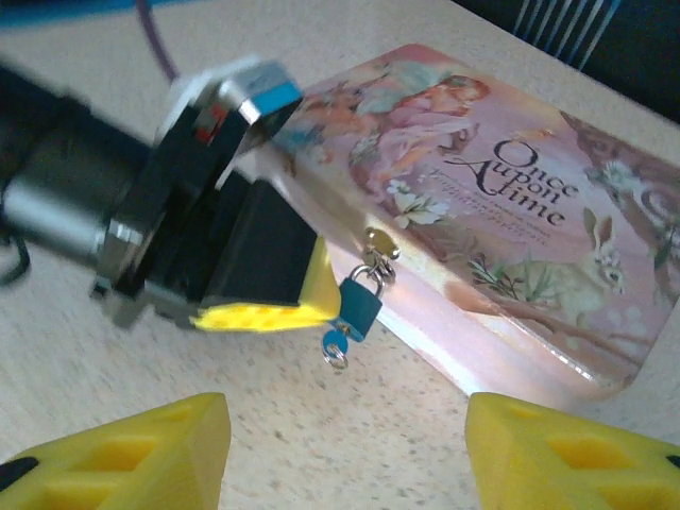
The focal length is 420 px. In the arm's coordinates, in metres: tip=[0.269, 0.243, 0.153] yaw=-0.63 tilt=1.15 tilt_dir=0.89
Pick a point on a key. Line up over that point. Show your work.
Key: at (335, 349)
Going straight down, the gripper lands at: (329, 476)
Error right in the picture ≈ 0.004 m
Error up in the picture ≈ 0.061 m
Picture right, in the arm's axes = (cos(yaw), sin(yaw)) = (cos(-0.63), sin(-0.63)) = (0.808, -0.589)
Picture up, in the arm's axes = (-sin(yaw), cos(yaw)) = (0.589, 0.808)
Move = error right · picture right + error up · picture up = 0.004 · (0.808, -0.589) + 0.061 · (0.589, 0.808) = (0.039, 0.047) m
New position = tip + move = (0.269, 0.243) + (0.039, 0.047) = (0.308, 0.290) m
Length of the move = √(0.039² + 0.047²) = 0.061 m
Lined up to begin with (within 0.02 m)? 0.061 ≥ 0.02, so no
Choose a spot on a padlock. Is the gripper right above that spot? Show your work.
Padlock: at (361, 305)
Going straight down, the gripper lands at: (329, 476)
Error right in the picture ≈ 0.017 m
Error up in the picture ≈ 0.083 m
Picture right, in the arm's axes = (cos(yaw), sin(yaw)) = (cos(-0.63), sin(-0.63)) = (0.808, -0.589)
Picture up, in the arm's axes = (-sin(yaw), cos(yaw)) = (0.589, 0.808)
Move = error right · picture right + error up · picture up = 0.017 · (0.808, -0.589) + 0.083 · (0.589, 0.808) = (0.063, 0.057) m
New position = tip + move = (0.269, 0.243) + (0.063, 0.057) = (0.332, 0.300) m
Length of the move = √(0.063² + 0.057²) = 0.085 m
Lined up (within 0.02 m)? 0.085 ≥ 0.02, so no
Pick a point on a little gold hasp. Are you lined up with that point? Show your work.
Little gold hasp: at (380, 244)
Going straight down, the gripper lands at: (329, 476)
Error right in the picture ≈ 0.026 m
Error up in the picture ≈ 0.112 m
Picture right, in the arm's axes = (cos(yaw), sin(yaw)) = (cos(-0.63), sin(-0.63)) = (0.808, -0.589)
Picture up, in the arm's axes = (-sin(yaw), cos(yaw)) = (0.589, 0.808)
Move = error right · picture right + error up · picture up = 0.026 · (0.808, -0.589) + 0.112 · (0.589, 0.808) = (0.087, 0.075) m
New position = tip + move = (0.269, 0.243) + (0.087, 0.075) = (0.356, 0.318) m
Length of the move = √(0.087² + 0.075²) = 0.115 m
Lined up (within 0.02 m)? 0.115 ≥ 0.02, so no
